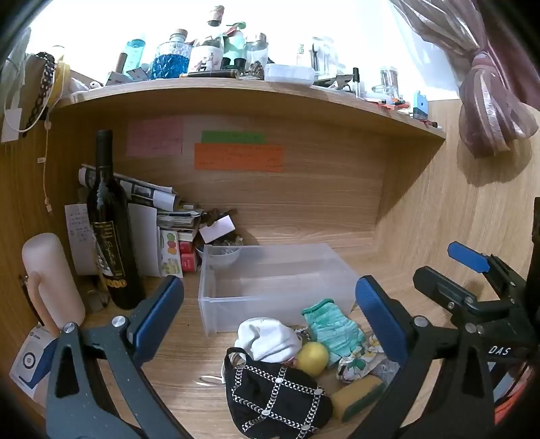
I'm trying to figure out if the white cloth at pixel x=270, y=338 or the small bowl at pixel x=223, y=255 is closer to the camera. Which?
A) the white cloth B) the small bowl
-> A) the white cloth
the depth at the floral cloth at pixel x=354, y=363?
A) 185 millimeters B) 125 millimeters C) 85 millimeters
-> A) 185 millimeters
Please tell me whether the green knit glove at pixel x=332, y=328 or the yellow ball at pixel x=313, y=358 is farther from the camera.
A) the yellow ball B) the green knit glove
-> B) the green knit glove
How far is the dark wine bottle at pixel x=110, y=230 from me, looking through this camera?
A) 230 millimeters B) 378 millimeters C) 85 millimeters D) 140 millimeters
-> A) 230 millimeters
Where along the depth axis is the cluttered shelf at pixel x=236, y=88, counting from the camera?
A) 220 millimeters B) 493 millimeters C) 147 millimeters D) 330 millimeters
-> A) 220 millimeters
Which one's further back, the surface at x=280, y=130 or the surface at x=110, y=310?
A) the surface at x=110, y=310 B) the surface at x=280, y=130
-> B) the surface at x=280, y=130
